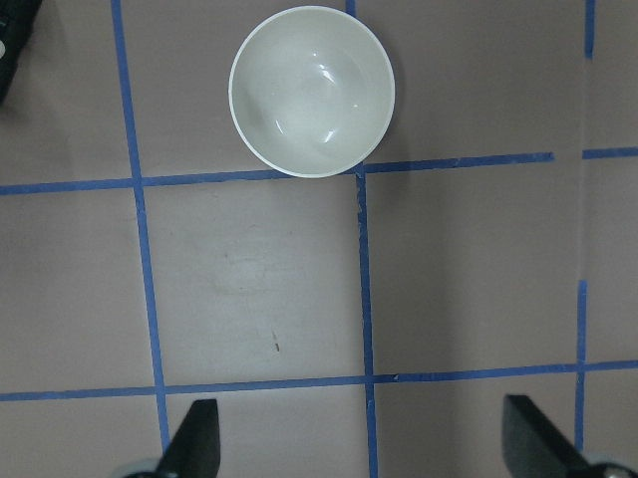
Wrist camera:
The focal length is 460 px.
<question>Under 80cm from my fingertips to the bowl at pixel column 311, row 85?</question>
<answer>yes</answer>
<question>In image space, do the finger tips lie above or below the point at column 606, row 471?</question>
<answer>above</answer>
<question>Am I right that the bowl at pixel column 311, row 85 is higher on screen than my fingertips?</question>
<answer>yes</answer>
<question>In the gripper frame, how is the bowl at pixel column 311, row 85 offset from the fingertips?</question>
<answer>left by 2.6cm / up by 18.2cm / forward by 34.3cm</answer>
